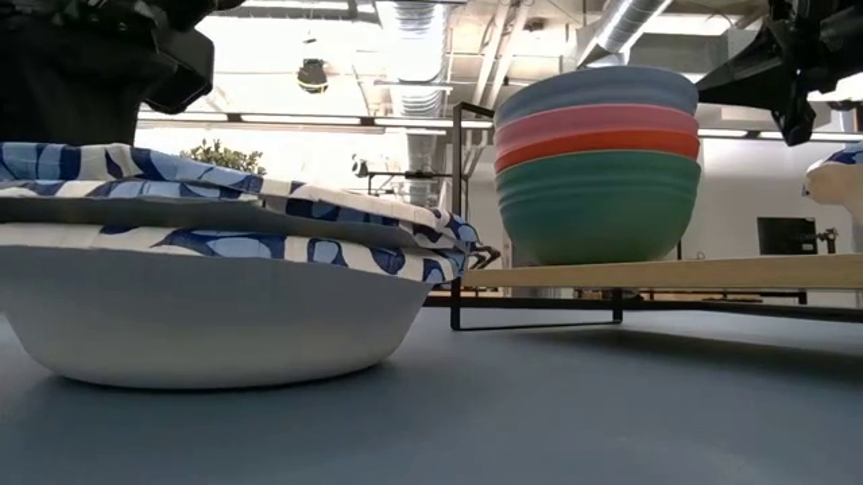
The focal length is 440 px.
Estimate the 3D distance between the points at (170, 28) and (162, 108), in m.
0.05
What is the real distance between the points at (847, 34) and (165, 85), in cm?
50.6
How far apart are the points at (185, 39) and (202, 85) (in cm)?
2.5
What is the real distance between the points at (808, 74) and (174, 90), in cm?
50.0
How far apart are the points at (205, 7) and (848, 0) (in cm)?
49.1
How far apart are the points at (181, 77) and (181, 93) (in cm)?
1.4
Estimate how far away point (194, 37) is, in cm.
25.2
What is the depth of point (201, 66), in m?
0.25
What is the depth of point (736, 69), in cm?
39.5
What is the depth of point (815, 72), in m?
0.40
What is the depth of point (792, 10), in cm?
40.5
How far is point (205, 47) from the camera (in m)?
0.26
